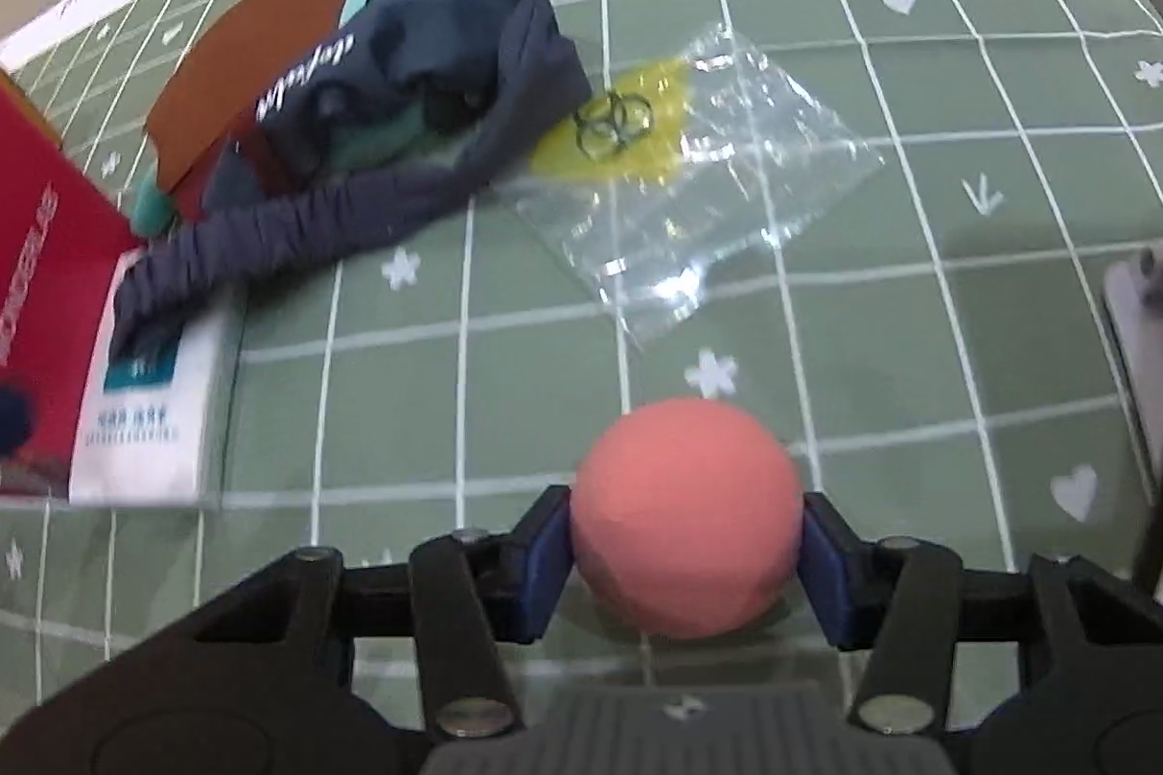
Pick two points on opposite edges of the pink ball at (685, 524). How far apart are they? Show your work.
Real span ≈ 4.7 cm
Endpoints: (664, 638), (709, 400)
Span in pixels = √((709 − 664)² + (638 − 400)²) = 242 px
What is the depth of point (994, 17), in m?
0.24
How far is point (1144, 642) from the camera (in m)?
0.07
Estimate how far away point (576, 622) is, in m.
0.17
